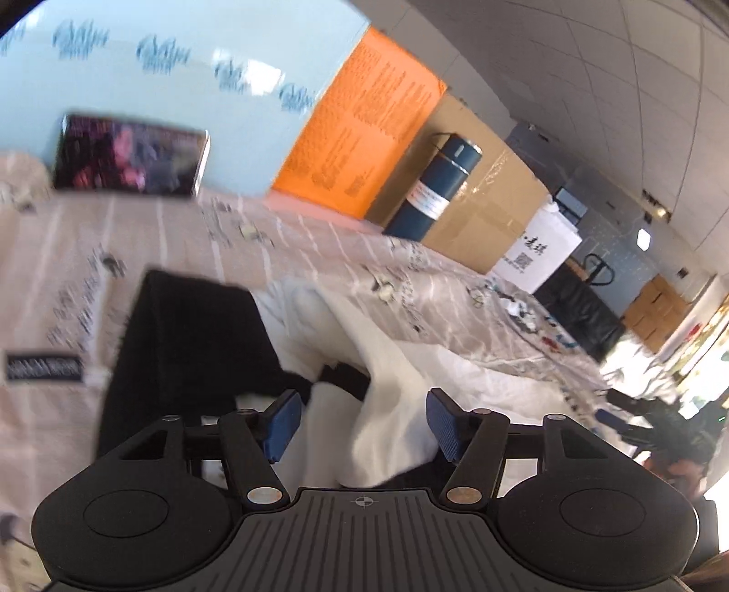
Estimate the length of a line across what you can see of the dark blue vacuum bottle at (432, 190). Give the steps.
Physical size ≈ 6.3 cm
Edge pixels: (417, 180), (449, 202)
Apparent size = sqrt((449 - 417)^2 + (202 - 180)^2) = 39 px
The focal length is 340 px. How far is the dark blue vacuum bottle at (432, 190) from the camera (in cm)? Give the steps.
Depth = focal length * physical size / apparent size = 340 * 6.3 / 39 = 54.9 cm
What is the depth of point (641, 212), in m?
3.994
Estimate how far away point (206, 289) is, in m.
0.194
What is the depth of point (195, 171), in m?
0.300
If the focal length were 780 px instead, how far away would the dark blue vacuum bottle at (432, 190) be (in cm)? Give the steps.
Depth = focal length * physical size / apparent size = 780 * 6.3 / 39 = 126.0 cm
